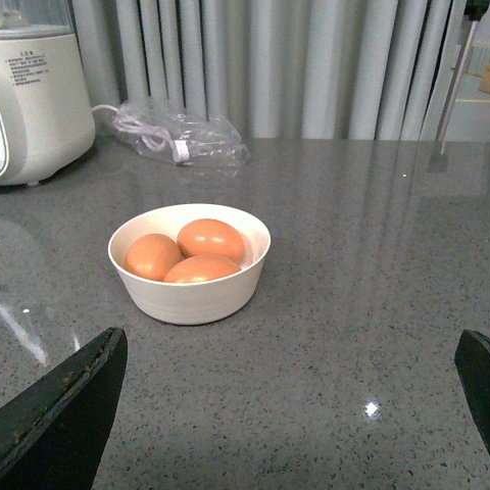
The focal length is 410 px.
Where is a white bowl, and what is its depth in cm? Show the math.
Pixel: (195, 303)
Edges: (113, 263), (262, 263)
Span in pixels = 262 − 113 = 149 px
True span ≈ 10.7 cm
Depth = focal length × true span / span in pixels = 410 × 10.7 / 149 = 29.4 cm
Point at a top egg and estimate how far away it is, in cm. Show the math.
Pixel: (206, 235)
Edges: (178, 236), (243, 242)
Span in pixels = √((243 − 178)² + (242 − 236)²) = 65 px
True span ≈ 5.4 cm
Depth = focal length × true span / span in pixels = 410 × 5.4 / 65 = 34.1 cm
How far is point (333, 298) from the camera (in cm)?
32.2
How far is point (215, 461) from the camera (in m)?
0.205
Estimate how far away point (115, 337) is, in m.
0.093
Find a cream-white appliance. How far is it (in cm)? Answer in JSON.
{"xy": [9, 119], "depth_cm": 43.9}
